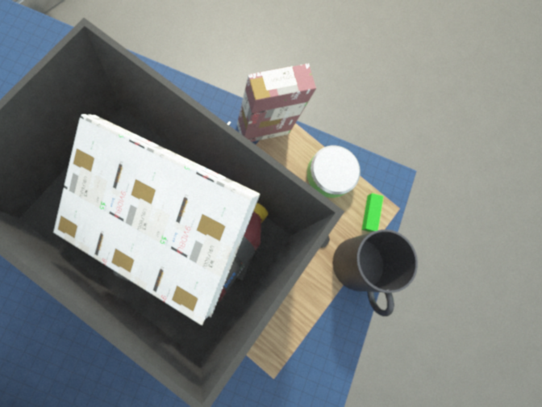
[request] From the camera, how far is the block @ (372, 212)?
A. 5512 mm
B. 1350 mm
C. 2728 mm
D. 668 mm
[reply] D.
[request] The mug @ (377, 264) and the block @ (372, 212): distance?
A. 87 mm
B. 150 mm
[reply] A.
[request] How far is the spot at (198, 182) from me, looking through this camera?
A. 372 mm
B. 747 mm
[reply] A.
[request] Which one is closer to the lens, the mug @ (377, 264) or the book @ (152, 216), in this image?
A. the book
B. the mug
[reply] A.
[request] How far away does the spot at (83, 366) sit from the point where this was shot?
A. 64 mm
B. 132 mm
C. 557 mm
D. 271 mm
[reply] C.
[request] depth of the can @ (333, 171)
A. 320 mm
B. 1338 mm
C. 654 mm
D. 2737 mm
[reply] C.
